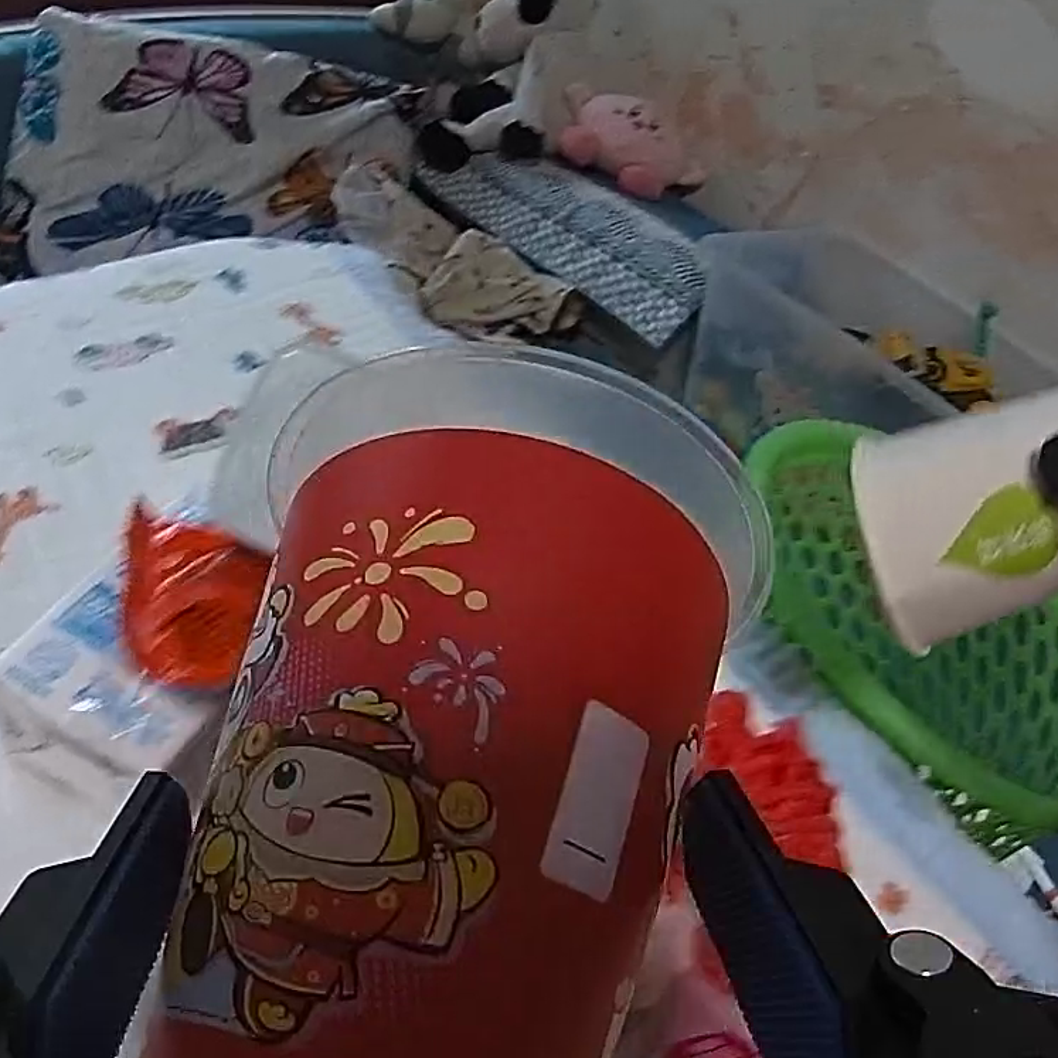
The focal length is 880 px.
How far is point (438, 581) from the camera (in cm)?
10.5
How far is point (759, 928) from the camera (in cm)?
8.6
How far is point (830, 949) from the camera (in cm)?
7.4
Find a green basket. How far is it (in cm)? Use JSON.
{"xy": [1027, 713], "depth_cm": 44.0}
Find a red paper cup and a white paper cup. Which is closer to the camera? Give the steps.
Red paper cup: pixel (516, 572), depth ≈ 10.6 cm
White paper cup: pixel (965, 540), depth ≈ 19.7 cm
Depths: 10.6 < 19.7
Answer: red paper cup
